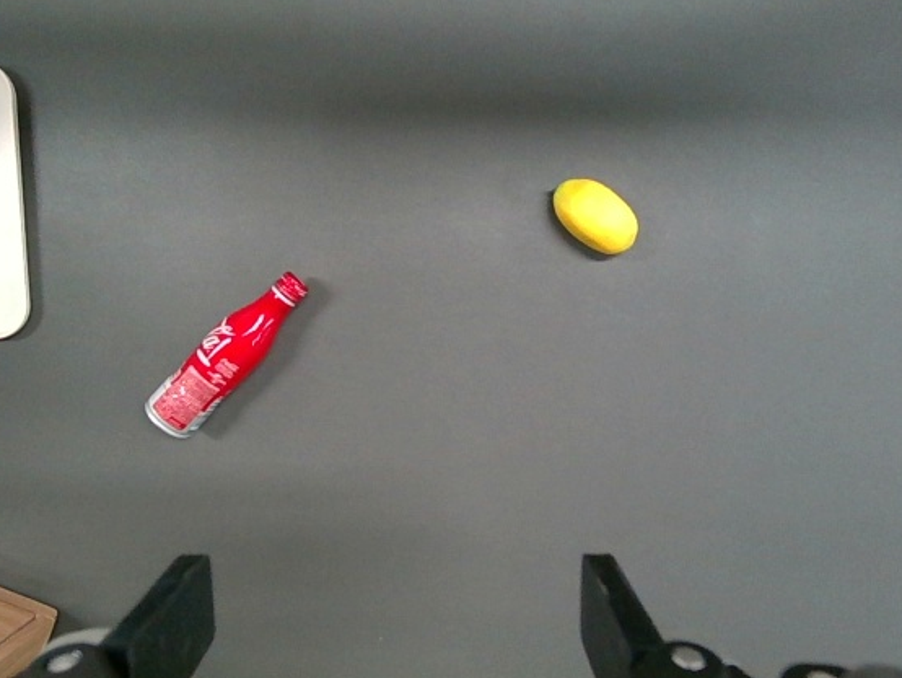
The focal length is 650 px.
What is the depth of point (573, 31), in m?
0.56
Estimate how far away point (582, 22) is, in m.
0.56
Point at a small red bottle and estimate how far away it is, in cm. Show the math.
Location: (223, 359)
Edge pixels: (157, 426), (302, 281)
Size in pixels = √((302 − 157)² + (426 − 281)²) = 205 px
Real size ≈ 18.1 cm
Depth = focal length × real size ÷ size in pixels = 650 × 18.1 ÷ 205 = 57.4 cm
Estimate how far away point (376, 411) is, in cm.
60.0
